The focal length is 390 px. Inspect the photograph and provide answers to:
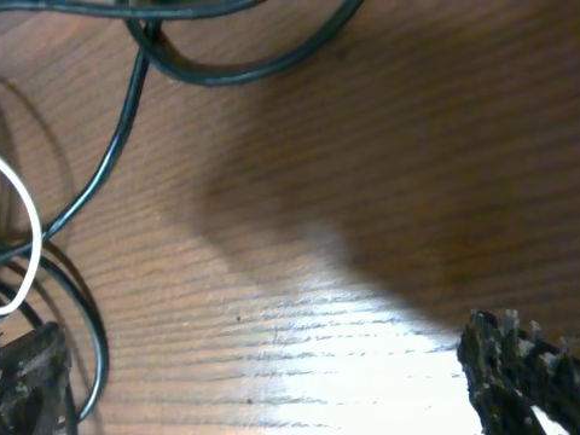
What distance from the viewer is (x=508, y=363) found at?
0.252ft

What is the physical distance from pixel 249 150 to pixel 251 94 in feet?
0.057

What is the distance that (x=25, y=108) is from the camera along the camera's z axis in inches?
6.27

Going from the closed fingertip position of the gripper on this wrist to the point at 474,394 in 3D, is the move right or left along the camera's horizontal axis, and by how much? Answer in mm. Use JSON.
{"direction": "right", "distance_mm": 47}

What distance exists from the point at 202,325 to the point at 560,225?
11.1cm

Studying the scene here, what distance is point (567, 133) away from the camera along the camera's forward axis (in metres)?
0.097

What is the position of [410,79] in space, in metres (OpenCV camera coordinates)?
(0.032, -0.037, 0.107)

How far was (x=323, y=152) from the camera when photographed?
0.386 feet

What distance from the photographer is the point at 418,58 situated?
106mm

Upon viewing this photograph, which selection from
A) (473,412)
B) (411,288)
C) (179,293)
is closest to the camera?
(473,412)

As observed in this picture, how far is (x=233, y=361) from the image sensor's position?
0.137 metres

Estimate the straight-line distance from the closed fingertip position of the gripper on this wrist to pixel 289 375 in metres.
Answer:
0.040

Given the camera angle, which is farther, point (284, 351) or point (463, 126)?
point (284, 351)

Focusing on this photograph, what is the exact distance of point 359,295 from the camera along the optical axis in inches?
4.67

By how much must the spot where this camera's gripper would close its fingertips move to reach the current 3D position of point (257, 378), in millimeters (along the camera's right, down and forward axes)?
(-2, 21, 39)

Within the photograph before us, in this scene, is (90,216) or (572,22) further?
(90,216)

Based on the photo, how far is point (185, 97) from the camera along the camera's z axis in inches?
5.17

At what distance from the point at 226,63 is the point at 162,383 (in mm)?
121

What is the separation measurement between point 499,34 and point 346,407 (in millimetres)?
112

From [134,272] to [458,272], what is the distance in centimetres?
11.2

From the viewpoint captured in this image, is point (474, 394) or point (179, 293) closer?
point (474, 394)

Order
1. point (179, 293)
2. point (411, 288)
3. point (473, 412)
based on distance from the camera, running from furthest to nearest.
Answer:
1. point (179, 293)
2. point (411, 288)
3. point (473, 412)

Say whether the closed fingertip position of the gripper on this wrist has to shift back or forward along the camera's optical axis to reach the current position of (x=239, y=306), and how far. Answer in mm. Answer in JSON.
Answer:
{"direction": "forward", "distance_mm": 39}

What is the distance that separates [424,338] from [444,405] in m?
0.019

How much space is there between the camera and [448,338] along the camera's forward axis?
0.112 m

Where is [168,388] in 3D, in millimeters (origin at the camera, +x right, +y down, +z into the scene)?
(-47, 66, 148)

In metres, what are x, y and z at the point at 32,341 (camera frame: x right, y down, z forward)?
(-0.056, 0.027, 0.081)
